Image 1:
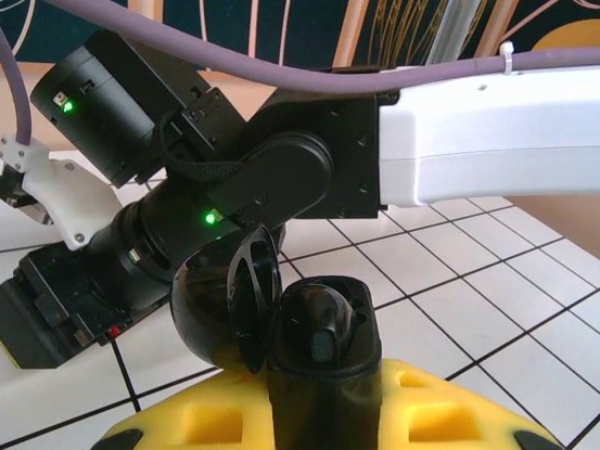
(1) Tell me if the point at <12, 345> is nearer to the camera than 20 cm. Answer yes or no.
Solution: No
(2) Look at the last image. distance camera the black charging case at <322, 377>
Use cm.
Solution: 6.6 cm
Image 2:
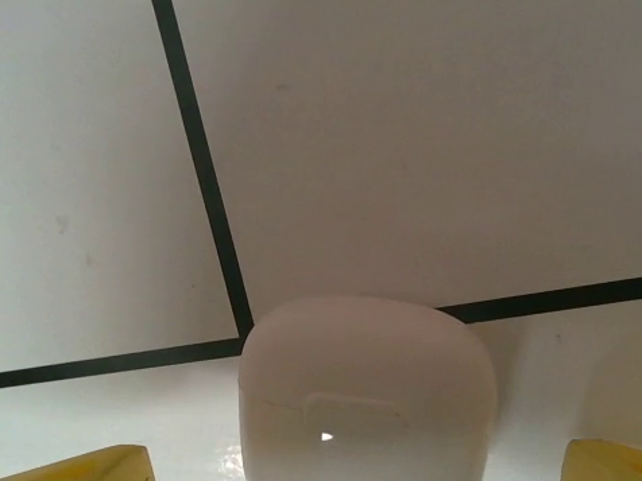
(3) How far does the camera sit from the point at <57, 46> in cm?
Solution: 10.9 cm
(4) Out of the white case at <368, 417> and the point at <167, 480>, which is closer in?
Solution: The white case at <368, 417>
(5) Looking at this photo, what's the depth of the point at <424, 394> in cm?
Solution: 8.6 cm
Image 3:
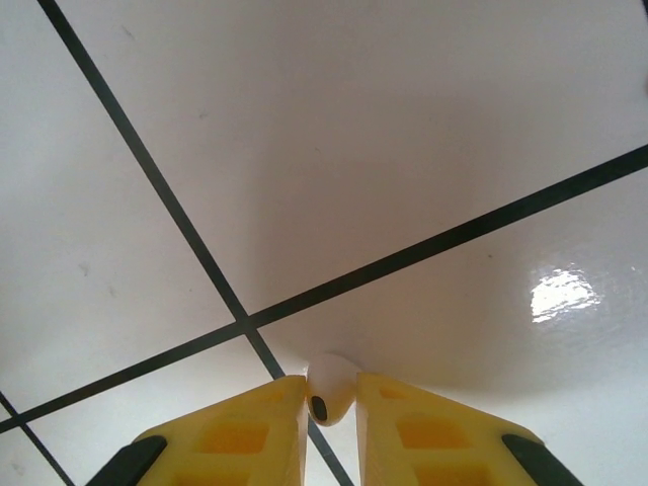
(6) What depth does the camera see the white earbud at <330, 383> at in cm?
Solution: 9.5 cm
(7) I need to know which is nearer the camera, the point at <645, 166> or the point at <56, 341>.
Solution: The point at <645, 166>
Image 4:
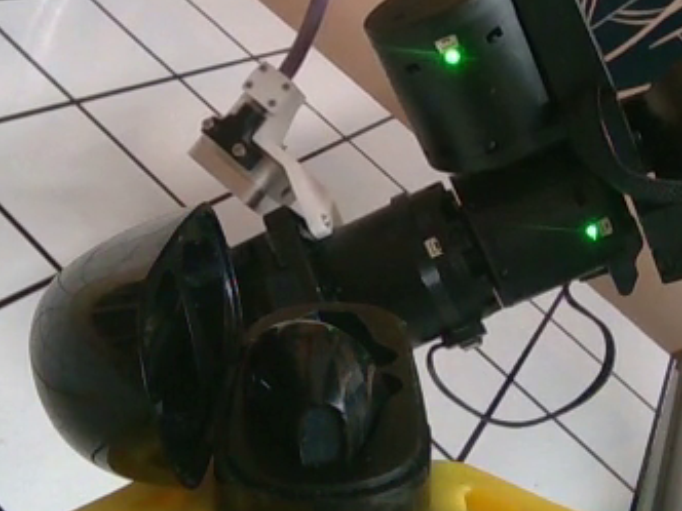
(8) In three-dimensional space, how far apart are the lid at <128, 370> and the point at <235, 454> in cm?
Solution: 1.2 cm
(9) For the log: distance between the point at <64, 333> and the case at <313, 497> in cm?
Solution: 2.7 cm
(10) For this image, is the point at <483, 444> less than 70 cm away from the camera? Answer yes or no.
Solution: Yes
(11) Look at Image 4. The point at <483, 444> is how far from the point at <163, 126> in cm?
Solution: 27.0 cm
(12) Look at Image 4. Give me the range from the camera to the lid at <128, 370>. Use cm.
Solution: 6.8 cm
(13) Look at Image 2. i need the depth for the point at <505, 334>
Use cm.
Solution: 9.8 cm
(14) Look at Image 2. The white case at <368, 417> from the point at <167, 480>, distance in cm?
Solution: 6.1 cm
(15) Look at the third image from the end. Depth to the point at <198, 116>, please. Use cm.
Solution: 10.5 cm
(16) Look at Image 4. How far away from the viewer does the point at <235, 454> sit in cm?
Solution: 7.1 cm
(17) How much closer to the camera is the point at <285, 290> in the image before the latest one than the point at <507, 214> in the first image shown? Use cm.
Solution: 63.1 cm
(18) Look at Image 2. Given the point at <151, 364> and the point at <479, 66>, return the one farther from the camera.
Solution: The point at <151, 364>
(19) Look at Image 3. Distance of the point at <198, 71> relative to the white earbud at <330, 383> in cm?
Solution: 7.6 cm
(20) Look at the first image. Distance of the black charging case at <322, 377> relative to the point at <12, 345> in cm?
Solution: 27.6 cm
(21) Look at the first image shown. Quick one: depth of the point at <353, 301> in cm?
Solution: 8.9 cm
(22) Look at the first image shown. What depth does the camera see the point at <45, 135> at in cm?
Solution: 56.6 cm
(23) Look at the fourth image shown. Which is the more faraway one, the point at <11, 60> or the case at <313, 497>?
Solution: The point at <11, 60>
